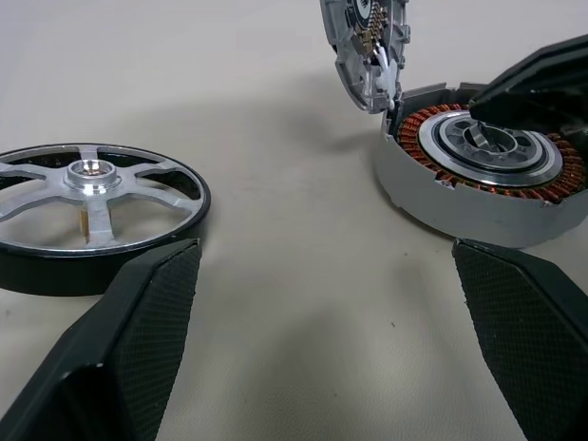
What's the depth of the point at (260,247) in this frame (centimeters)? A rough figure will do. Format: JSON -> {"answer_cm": 15}
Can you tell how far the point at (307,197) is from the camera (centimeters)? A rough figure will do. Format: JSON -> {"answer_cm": 18}
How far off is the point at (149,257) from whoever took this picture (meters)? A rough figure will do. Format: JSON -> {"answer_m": 0.08}
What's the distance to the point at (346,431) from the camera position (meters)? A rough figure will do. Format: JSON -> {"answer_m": 0.10}
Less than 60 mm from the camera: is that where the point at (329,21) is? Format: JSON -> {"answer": false}
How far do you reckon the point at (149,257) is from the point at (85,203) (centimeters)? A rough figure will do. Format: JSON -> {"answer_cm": 7}
